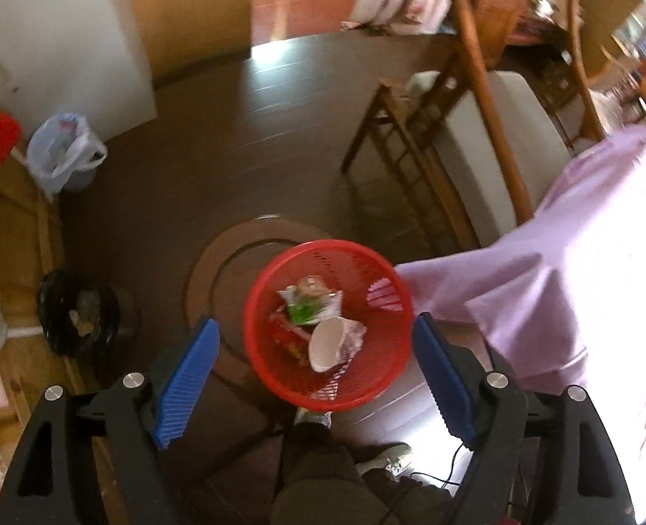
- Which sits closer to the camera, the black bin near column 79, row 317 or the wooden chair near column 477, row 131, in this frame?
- The wooden chair.
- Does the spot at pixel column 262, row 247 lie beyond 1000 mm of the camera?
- No.
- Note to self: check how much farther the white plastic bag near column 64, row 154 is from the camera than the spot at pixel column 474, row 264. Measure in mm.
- 397 mm.
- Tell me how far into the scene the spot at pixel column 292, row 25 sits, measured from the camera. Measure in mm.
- 1388 mm.
